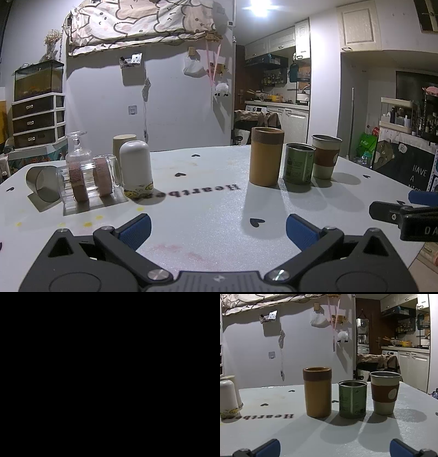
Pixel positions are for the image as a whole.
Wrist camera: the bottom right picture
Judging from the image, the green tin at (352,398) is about 10.6 cm long.
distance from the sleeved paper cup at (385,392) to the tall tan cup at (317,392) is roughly 16.6 cm
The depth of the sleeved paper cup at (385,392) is 40.6 cm.
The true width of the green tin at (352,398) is 6.9 cm.
